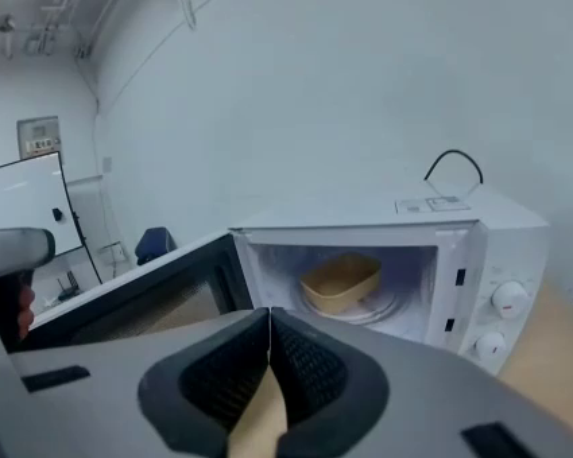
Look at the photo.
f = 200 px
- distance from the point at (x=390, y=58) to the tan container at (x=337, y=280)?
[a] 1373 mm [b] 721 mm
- [b] 721 mm
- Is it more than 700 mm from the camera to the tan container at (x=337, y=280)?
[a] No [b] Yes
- [a] No
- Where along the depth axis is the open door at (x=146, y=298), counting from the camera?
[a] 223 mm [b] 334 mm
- [a] 223 mm
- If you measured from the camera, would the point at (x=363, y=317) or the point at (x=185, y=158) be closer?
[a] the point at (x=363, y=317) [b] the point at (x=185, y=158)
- [a] the point at (x=363, y=317)
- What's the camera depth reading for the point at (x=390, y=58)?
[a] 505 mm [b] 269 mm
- [a] 505 mm
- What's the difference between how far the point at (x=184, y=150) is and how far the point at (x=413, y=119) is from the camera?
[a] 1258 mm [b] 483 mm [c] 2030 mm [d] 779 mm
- [b] 483 mm
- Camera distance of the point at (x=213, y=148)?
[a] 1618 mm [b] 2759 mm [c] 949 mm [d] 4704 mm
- [c] 949 mm
